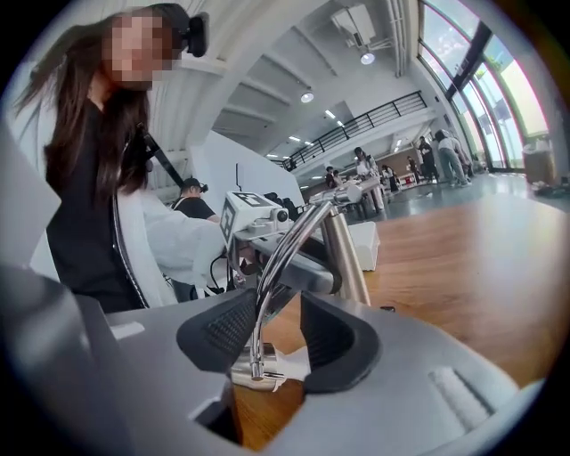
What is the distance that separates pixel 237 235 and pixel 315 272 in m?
0.10

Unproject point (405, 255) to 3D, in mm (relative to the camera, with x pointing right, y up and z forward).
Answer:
(376, -92, 324)

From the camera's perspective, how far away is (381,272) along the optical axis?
309 millimetres

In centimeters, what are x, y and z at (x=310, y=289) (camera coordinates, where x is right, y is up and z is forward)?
(2.2, -5.2, 10.2)

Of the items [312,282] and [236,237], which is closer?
[312,282]

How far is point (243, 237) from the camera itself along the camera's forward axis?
15.2 centimetres

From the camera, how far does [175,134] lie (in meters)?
1.65

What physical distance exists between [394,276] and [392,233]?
30.2cm

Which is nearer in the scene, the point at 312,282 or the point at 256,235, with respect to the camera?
the point at 312,282

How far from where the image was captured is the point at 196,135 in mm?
1745

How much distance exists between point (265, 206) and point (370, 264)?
0.34m

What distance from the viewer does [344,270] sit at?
10.1 cm

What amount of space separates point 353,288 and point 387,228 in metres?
0.64

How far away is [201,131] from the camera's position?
66.67 inches

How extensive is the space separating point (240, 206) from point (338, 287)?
138 millimetres

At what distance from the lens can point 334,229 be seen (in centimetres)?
10.2

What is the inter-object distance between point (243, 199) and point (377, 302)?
33.1 cm

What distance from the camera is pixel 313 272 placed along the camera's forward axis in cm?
10.0

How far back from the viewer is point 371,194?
269.8 centimetres

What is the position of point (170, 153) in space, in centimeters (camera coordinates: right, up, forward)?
(-218.1, 139.3, 197.0)
